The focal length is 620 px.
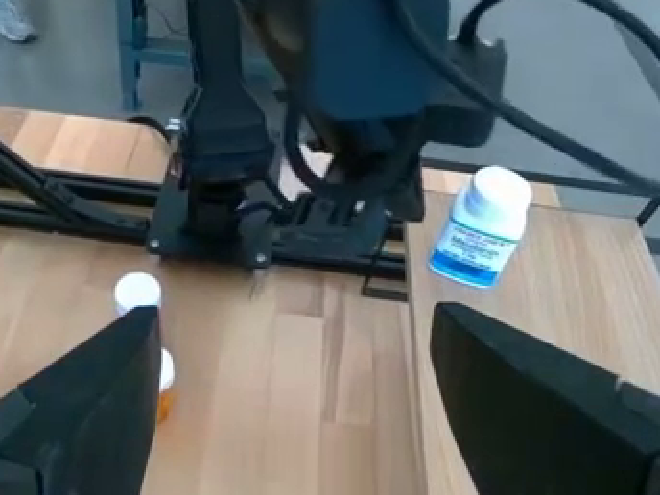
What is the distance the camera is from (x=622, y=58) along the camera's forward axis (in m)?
2.350

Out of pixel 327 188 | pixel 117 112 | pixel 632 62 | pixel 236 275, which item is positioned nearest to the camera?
pixel 327 188

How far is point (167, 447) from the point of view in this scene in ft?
1.634

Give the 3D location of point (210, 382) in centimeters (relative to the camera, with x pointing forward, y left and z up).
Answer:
(54.3, 10.8, -12.0)

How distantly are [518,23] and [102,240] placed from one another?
2.183 meters

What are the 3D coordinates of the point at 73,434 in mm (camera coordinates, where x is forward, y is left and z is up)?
(61, 27, -19)

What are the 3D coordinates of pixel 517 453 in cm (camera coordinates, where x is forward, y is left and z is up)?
(8.7, -2.4, -2.7)

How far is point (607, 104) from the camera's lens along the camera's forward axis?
2.124m

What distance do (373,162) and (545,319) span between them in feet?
0.642

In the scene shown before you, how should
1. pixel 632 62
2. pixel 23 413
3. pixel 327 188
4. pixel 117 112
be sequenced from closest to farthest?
1. pixel 23 413
2. pixel 327 188
3. pixel 117 112
4. pixel 632 62

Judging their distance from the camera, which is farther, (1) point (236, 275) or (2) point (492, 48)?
(1) point (236, 275)

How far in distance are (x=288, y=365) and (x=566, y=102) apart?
1819 mm

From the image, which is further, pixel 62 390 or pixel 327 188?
pixel 327 188

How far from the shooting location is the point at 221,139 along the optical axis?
20.91 inches

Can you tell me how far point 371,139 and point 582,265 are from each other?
24.2 centimetres

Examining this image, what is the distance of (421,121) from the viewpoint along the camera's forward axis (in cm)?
33.5

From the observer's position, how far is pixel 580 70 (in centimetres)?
224.7

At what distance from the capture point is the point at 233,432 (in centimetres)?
51.8

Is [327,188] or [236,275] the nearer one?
[327,188]

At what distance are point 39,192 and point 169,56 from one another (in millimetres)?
1324

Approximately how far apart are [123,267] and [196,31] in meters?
0.252

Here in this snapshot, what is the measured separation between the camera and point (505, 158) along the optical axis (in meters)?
1.837

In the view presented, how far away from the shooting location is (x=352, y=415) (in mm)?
549
